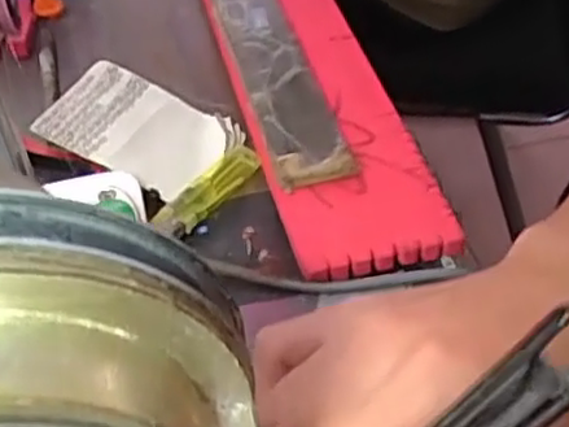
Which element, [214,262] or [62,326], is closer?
[62,326]

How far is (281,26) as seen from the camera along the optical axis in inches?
20.44

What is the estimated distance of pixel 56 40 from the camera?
547mm

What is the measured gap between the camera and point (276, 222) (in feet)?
1.395

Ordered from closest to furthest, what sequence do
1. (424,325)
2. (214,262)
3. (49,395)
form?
(49,395) → (424,325) → (214,262)

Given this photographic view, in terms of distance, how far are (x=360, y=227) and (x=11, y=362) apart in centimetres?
28.0

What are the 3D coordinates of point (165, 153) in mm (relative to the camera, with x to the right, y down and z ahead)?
(-67, -33, 459)

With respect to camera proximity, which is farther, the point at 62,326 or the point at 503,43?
the point at 503,43

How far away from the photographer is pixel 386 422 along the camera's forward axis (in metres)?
0.210

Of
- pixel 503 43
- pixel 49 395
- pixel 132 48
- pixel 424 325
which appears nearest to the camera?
pixel 49 395

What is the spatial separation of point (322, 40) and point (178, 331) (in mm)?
374

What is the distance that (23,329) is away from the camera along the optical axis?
15.0 cm

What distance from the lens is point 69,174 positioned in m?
0.430

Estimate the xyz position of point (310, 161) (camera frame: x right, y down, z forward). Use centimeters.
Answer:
(1.3, -2.7, 43.5)

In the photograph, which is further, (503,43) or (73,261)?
(503,43)

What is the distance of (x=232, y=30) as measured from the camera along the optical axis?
522 millimetres

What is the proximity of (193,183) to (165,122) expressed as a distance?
0.055 metres

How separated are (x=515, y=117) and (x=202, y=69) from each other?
492 millimetres

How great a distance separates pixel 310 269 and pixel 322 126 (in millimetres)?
92

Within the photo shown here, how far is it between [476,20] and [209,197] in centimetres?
54.6

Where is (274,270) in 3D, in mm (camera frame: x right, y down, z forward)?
(-6, 28, 404)

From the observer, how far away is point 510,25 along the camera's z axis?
874 mm

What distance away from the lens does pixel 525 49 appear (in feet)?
2.725
